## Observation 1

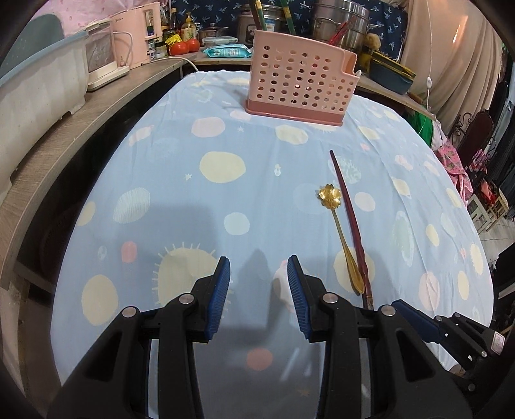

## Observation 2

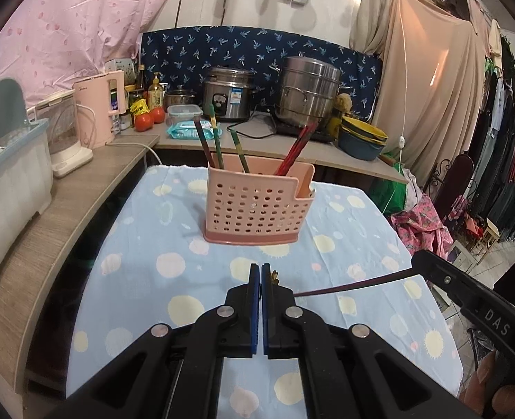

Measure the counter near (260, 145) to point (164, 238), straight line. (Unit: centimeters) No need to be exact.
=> 52
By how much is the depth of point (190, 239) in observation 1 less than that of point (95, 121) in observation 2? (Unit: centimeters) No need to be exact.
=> 32
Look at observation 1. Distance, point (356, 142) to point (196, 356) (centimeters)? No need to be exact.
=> 36
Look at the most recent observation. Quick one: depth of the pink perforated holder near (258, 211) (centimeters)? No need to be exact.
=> 35
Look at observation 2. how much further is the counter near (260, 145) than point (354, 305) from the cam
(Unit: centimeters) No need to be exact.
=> 44
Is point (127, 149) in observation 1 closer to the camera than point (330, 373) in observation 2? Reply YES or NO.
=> NO
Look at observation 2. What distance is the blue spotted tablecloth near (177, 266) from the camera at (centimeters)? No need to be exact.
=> 32
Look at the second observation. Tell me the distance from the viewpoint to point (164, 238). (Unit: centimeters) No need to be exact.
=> 36
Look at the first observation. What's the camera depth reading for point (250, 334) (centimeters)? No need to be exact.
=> 13
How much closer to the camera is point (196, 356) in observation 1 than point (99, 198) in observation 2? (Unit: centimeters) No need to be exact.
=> 24
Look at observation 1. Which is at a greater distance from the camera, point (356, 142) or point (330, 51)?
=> point (356, 142)
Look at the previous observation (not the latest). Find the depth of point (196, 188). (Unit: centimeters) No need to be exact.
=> 20
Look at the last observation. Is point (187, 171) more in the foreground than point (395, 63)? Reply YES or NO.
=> YES
